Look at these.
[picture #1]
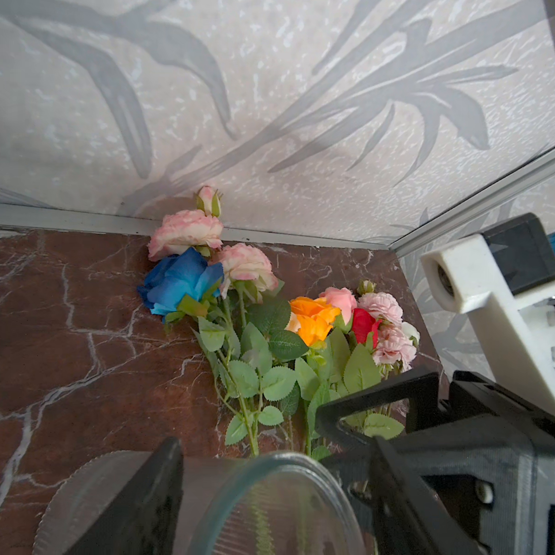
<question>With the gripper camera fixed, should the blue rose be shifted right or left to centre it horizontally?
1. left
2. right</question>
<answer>2</answer>
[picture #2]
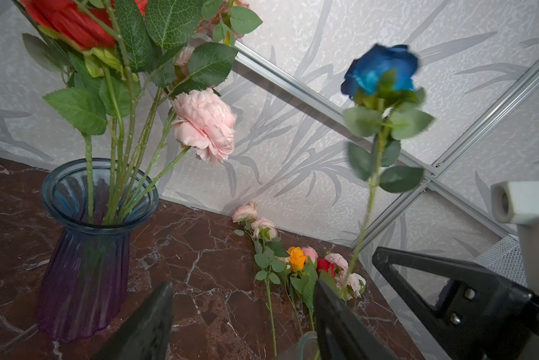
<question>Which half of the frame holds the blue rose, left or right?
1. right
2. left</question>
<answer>1</answer>
